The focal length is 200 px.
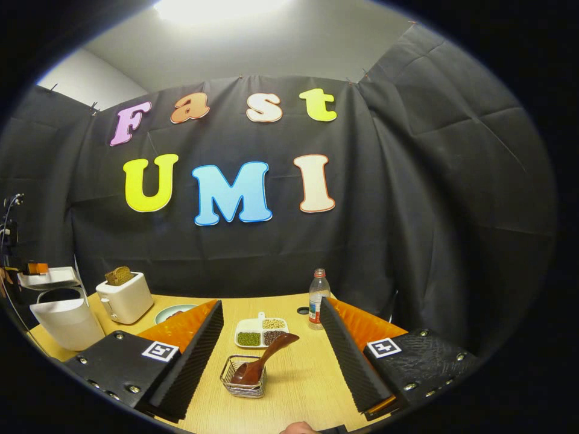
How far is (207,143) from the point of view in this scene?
2.698ft

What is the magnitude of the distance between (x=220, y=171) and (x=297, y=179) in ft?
1.16

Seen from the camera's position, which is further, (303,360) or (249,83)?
(249,83)

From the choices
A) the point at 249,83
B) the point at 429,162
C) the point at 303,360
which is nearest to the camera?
the point at 303,360

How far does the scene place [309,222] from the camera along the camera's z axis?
85.8 cm

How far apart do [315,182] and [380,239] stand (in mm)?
413

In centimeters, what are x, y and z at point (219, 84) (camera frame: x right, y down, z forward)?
(-38.7, -91.2, 84.3)

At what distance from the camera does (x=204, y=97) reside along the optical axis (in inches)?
32.59

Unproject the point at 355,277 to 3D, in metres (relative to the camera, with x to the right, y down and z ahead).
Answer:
(0.306, 0.308, 0.809)

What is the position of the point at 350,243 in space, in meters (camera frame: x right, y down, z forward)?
(0.286, 0.137, 0.872)

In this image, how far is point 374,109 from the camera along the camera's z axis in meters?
0.85

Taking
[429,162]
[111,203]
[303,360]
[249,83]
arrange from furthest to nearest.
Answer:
[249,83] > [111,203] > [429,162] > [303,360]

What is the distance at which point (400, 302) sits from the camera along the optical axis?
2.117 ft

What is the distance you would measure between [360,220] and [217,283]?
2.404 ft

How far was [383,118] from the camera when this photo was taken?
0.80 m

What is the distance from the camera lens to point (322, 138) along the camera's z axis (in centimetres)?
89.4

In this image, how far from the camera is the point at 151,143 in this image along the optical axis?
764 millimetres

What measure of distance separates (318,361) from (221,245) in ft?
2.16

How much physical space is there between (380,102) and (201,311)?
1.17 meters

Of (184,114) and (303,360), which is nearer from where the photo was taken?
(303,360)

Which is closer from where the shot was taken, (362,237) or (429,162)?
(429,162)

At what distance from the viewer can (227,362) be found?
12.52 inches

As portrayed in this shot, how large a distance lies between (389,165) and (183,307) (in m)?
1.11
